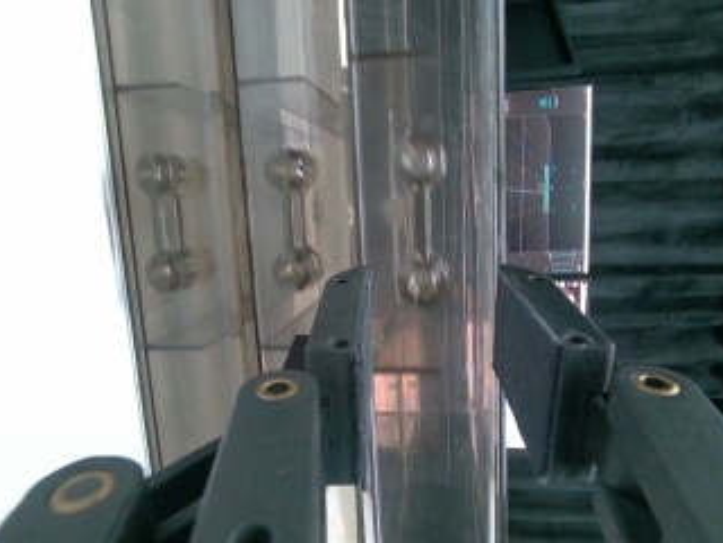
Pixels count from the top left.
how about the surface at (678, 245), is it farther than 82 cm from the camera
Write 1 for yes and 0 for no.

1

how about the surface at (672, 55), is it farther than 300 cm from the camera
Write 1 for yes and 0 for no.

0

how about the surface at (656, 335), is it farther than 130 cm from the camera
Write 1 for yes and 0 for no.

1

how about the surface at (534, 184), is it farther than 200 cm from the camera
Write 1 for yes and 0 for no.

0

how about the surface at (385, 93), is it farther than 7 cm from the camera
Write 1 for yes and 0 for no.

1

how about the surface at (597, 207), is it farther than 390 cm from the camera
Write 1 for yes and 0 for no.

0

